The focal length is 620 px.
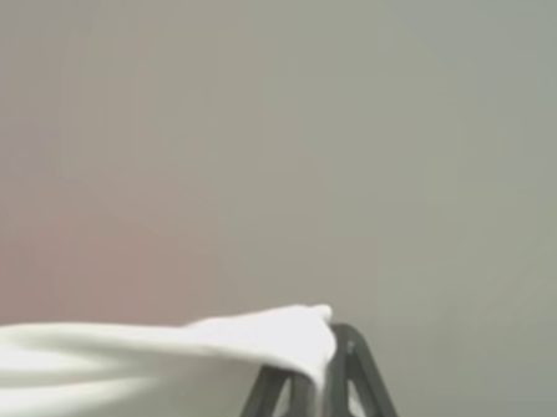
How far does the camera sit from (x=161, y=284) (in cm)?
33.9

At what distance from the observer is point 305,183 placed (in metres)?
0.300

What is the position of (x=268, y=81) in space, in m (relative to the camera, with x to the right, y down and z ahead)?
(-0.004, -0.055, 0.275)

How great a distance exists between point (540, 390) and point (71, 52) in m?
0.318

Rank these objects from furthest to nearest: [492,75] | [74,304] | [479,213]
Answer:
1. [74,304]
2. [479,213]
3. [492,75]

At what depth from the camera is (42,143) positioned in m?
0.299

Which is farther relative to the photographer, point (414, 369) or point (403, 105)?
point (414, 369)

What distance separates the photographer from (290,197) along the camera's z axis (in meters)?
0.304

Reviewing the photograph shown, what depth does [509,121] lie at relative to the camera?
276 millimetres

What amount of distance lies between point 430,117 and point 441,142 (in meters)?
0.014

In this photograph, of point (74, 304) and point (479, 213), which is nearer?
point (479, 213)

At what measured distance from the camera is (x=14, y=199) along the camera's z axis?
12.48 inches

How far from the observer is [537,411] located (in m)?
0.371

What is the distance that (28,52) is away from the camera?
0.908ft

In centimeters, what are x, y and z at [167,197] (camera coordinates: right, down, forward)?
(-5.5, -0.5, 30.9)

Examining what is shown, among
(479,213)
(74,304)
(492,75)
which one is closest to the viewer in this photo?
(492,75)

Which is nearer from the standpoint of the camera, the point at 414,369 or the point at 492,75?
the point at 492,75

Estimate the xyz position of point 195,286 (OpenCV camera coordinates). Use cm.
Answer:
(-4.6, 4.4, 33.7)

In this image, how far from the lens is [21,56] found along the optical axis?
278 mm

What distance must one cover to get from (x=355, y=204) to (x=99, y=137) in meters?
0.126

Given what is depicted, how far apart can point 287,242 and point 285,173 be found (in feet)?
0.129

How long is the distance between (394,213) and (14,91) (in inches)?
7.32

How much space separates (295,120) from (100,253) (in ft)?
0.429
